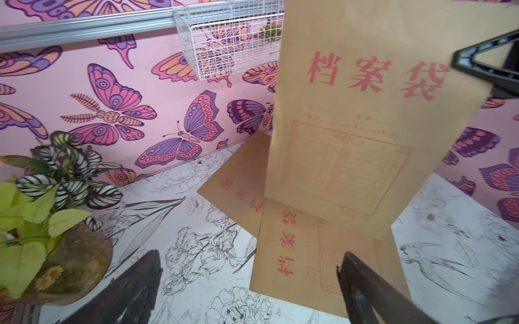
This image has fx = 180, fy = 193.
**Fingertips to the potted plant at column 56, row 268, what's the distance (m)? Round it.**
0.42

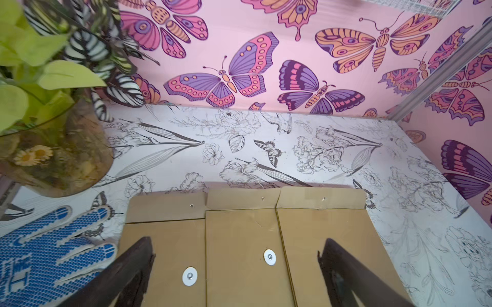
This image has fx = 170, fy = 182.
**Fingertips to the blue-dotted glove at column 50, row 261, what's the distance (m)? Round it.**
0.35

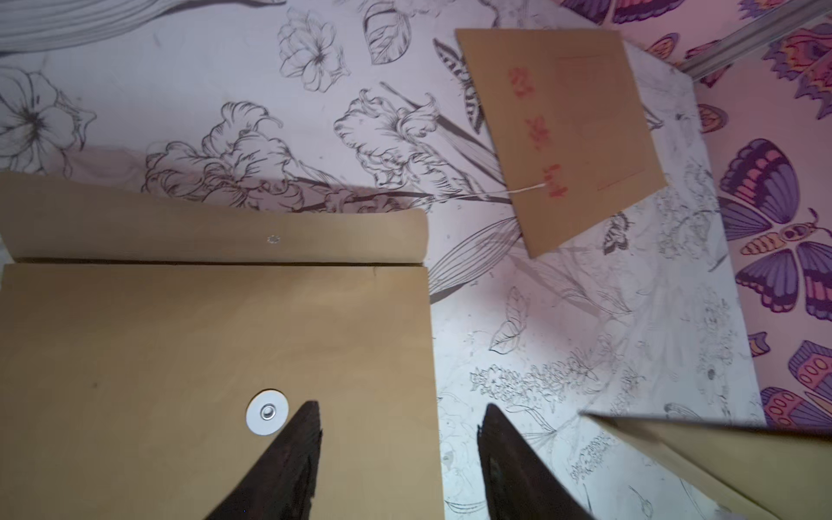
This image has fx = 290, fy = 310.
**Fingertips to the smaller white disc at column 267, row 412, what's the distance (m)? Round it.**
0.13

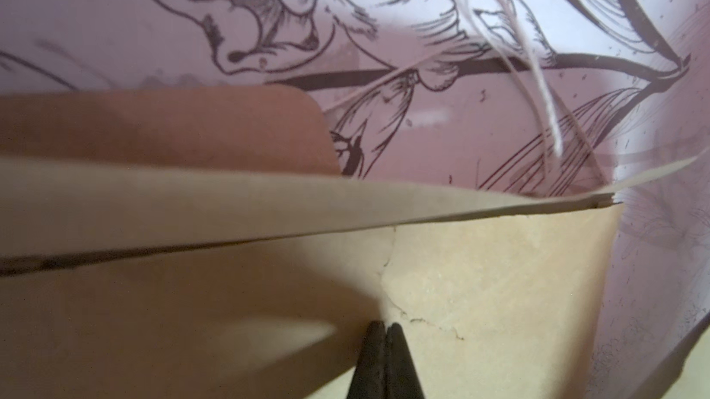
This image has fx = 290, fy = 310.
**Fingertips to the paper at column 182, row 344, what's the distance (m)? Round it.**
0.06

